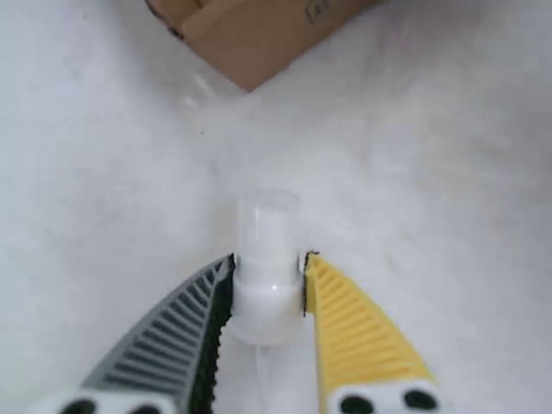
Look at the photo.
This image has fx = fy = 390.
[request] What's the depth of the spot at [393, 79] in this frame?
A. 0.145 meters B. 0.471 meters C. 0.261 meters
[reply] A
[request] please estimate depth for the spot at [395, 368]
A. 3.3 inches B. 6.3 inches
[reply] A
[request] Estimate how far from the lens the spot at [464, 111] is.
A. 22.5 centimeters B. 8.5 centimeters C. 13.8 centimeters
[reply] C
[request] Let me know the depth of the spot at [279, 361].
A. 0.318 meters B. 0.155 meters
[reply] B
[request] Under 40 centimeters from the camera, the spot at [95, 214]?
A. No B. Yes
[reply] B
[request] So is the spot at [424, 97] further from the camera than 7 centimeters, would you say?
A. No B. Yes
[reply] B
